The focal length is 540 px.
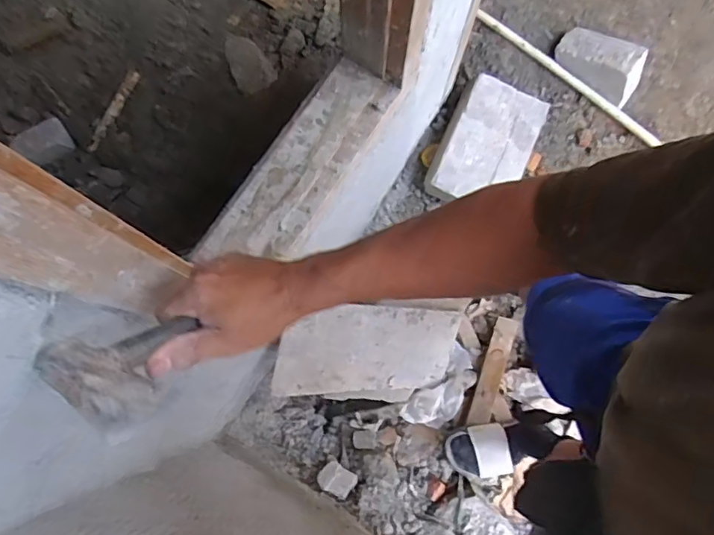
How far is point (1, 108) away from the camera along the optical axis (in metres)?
1.310

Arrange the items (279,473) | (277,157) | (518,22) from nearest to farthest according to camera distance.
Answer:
(277,157)
(279,473)
(518,22)

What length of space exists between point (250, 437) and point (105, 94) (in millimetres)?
873

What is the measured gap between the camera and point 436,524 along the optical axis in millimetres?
1129

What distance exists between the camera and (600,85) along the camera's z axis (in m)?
1.290

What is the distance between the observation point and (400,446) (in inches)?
47.35

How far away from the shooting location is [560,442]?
102.4 centimetres

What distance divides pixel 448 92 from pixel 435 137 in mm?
106

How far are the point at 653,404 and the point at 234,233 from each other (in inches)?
21.99

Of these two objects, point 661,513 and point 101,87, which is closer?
point 661,513

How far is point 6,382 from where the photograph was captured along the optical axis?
12.90 inches

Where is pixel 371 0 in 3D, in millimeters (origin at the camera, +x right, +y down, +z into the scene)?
(18, -324, 652)

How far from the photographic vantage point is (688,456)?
0.302 m

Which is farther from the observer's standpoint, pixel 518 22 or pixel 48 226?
pixel 518 22

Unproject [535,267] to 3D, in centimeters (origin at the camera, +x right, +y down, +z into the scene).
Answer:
(12.8, 0.0, 38.3)

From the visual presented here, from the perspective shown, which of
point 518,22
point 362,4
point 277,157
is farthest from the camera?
point 518,22

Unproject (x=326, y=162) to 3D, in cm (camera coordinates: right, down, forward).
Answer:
(-4.3, -15.0, 76.8)

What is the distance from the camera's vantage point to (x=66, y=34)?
134.7 centimetres

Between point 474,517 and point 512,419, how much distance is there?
0.225 m

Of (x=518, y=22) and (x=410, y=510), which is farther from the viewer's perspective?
(x=518, y=22)

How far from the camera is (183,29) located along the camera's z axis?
1.343 metres

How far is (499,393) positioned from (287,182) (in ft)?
2.486

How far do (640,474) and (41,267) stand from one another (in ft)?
1.319
